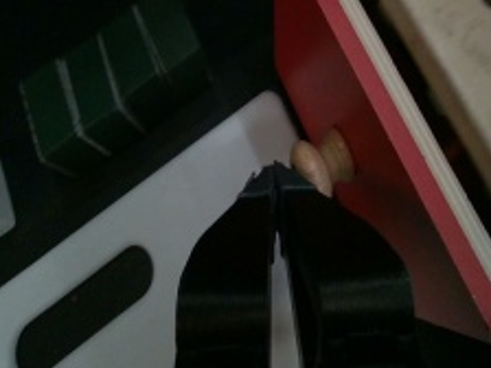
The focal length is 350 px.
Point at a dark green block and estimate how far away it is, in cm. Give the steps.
Position in the image: (104, 119)
Opposite edges: (77, 107), (113, 90)
Size in pixels = √((113 − 77)² + (107 − 90)²) = 40 px
Physical size ≈ 1.9 cm
Depth = focal length × physical size ÷ size in pixels = 350 × 1.9 ÷ 40 = 16.6 cm
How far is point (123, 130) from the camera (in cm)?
19.1
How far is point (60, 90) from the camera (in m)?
0.178
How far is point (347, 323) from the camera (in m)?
0.071
